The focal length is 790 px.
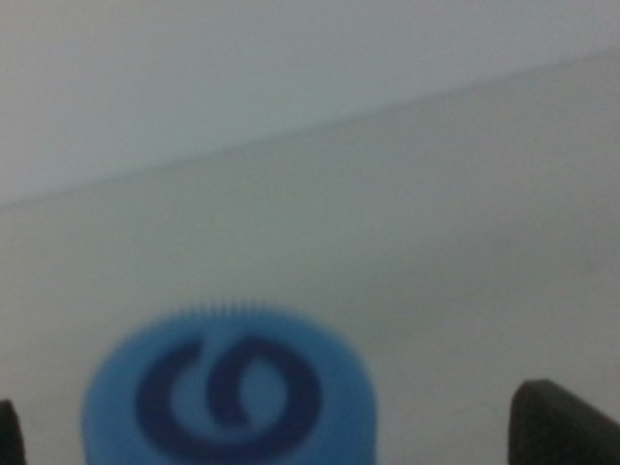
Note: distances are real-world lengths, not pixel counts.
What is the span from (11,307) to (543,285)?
25.0 cm

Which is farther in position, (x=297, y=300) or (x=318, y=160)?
(x=318, y=160)

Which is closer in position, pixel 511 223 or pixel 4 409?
pixel 4 409

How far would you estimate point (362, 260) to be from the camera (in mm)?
402

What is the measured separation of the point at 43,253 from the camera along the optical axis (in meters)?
0.399

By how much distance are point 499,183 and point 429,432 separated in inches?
8.30

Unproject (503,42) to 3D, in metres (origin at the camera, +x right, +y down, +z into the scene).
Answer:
(0.119, -0.118, 0.510)

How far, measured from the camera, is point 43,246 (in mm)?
403

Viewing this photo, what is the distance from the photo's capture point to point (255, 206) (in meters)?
0.444

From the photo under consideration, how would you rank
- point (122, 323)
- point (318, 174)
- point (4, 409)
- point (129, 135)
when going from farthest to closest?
point (318, 174) → point (129, 135) → point (122, 323) → point (4, 409)

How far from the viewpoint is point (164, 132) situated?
422mm

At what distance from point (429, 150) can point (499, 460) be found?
25.1cm

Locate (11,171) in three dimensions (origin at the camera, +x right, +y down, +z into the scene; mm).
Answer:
(-150, -31, 391)

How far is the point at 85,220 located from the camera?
418 mm

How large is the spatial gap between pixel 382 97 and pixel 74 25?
0.193 m

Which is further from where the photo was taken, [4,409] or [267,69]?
[267,69]

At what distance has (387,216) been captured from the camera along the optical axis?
0.441 metres

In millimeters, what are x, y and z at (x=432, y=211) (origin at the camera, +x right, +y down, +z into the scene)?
(68, -12, 448)

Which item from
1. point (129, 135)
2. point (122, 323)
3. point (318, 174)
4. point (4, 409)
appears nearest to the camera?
point (4, 409)

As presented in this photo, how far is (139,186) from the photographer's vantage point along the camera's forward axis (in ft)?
1.425

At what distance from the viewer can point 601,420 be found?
0.106 metres

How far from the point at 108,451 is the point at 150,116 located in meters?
0.187

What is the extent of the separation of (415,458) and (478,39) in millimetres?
292
